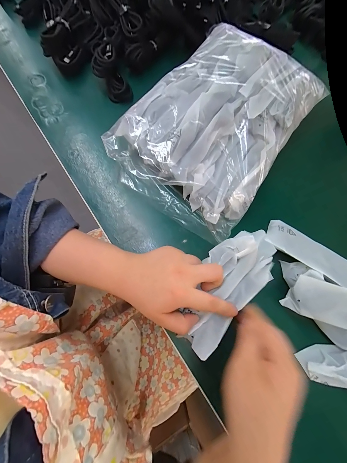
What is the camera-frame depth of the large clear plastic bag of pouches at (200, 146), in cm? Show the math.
Edge pixels: (276, 48), (160, 211)
True size across the view ≈ 29.5 cm
Apparent size = √((276 - 160)² + (211 - 48)²) = 200 px
Focal length ≈ 190 px
Distance = focal length × true size / apparent size = 190 × 29.5 / 200 = 28.0 cm
